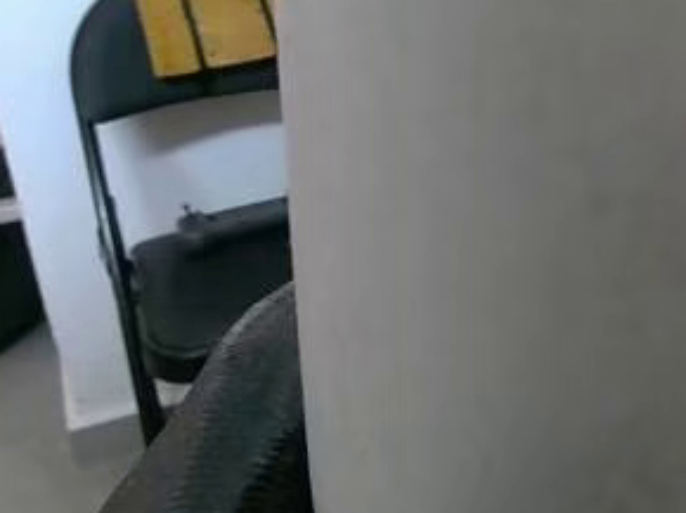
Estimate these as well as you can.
Depth to the spot at (561,471), please. Measure in centimeters.
5.4

Find the distance between the spot at (391,197) and the camera. Measure in centimeters.
5.5

I want to know how far the spot at (412,204) is from the camera. Measure in centimeters.
5.5

From where this photo was taken, how far away is the spot at (457,119)? Measure in centimeters.
5.3

Find the distance between the spot at (578,374) and the camera. Measure in centimeters.
5.3

How far back from the lens is the spot at (325,490)? Measure in centimeters.
6.2

What's the range from the camera to the spot at (306,417)? Measure in centimeters.
6.4

